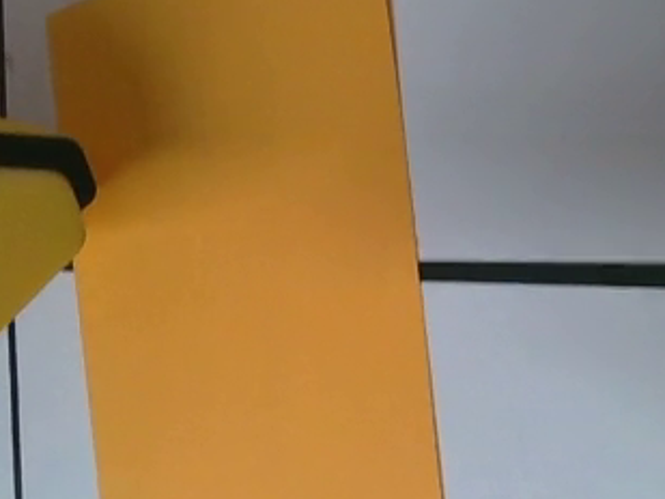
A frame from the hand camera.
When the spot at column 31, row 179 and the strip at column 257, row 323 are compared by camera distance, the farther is the strip at column 257, row 323.
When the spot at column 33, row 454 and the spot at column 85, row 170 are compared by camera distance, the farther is the spot at column 33, row 454.
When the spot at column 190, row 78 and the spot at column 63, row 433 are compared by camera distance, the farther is the spot at column 63, row 433.
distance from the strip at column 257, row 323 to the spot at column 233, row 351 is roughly 1.0 centimetres
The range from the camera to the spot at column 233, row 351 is 18.6 centimetres.
